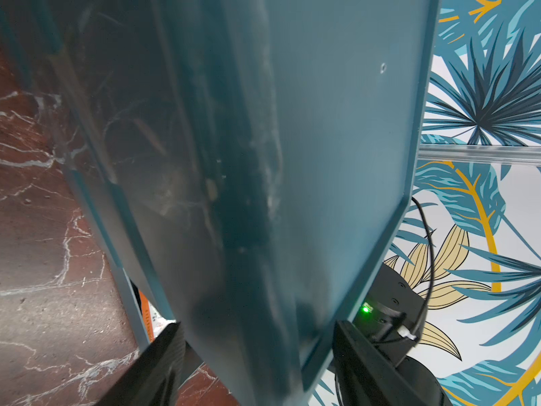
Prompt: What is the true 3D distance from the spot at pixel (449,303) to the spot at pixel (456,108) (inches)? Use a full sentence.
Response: The distance separating the spot at pixel (449,303) and the spot at pixel (456,108) is roughly 17.9 inches.

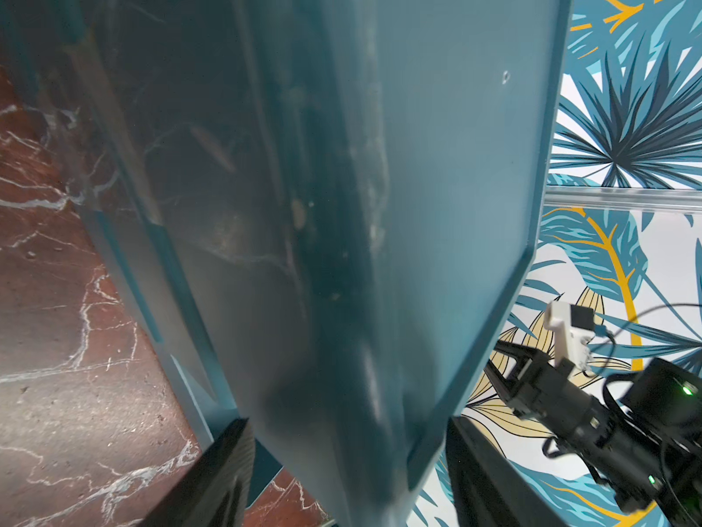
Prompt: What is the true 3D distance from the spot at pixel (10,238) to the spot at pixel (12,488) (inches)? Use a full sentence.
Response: The distance separating the spot at pixel (10,238) and the spot at pixel (12,488) is roughly 6.0 inches.

